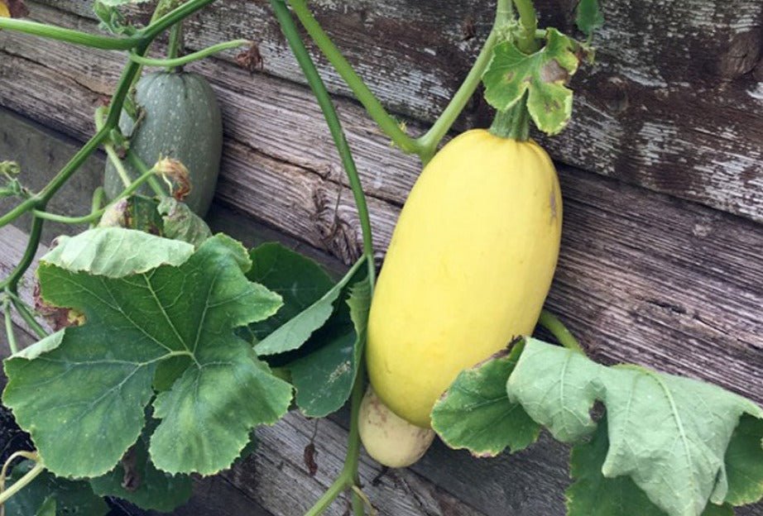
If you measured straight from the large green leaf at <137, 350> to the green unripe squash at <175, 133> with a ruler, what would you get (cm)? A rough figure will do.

27 cm

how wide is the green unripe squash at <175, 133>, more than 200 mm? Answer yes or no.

no

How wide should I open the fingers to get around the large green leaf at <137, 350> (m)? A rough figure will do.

0.22 m

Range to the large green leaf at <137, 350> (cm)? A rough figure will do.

110 cm

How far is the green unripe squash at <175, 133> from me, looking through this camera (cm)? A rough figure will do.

129 cm

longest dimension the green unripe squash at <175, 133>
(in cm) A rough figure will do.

13 cm

